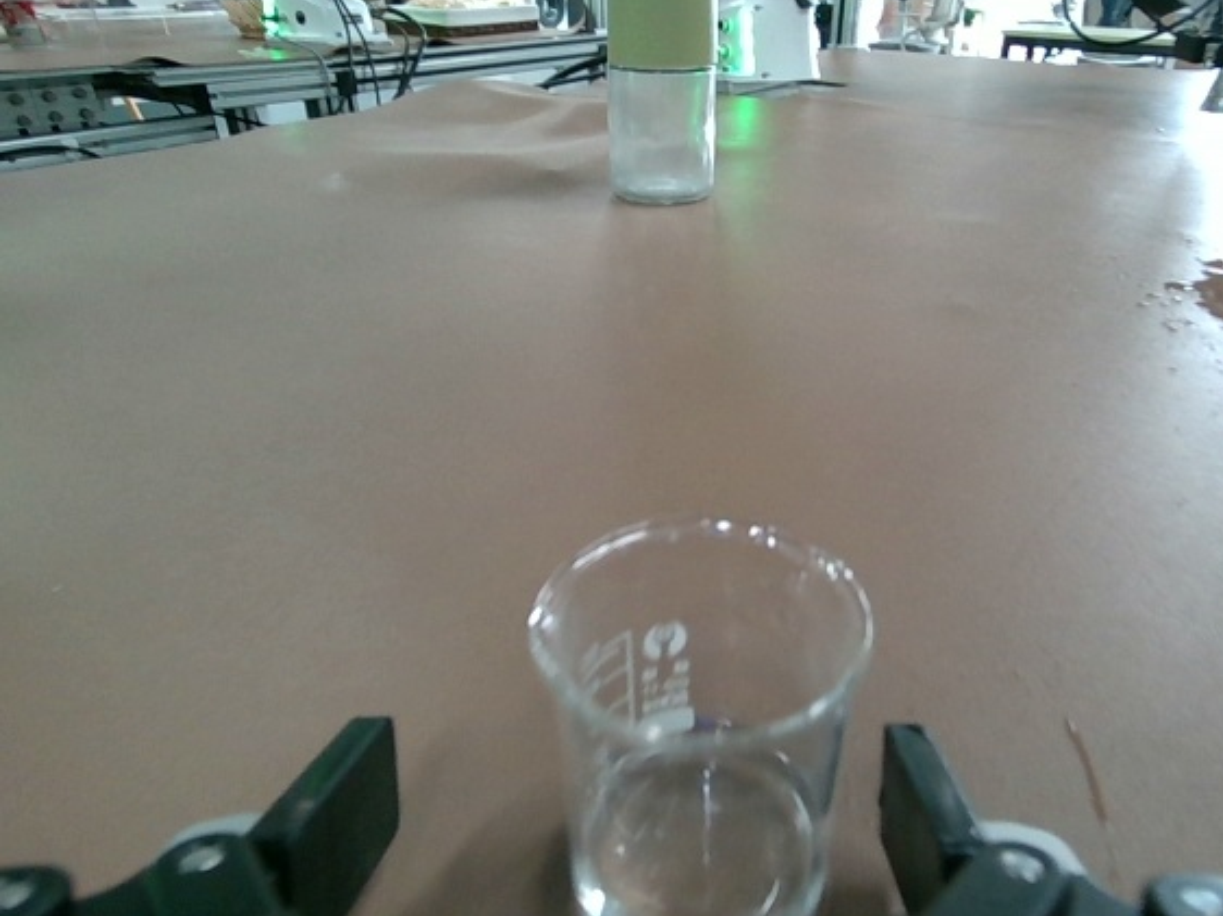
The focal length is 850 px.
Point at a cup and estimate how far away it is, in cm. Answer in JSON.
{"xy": [703, 642], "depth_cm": 19.9}
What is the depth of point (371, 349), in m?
0.346
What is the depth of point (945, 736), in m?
0.178
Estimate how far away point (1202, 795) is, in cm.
16.6
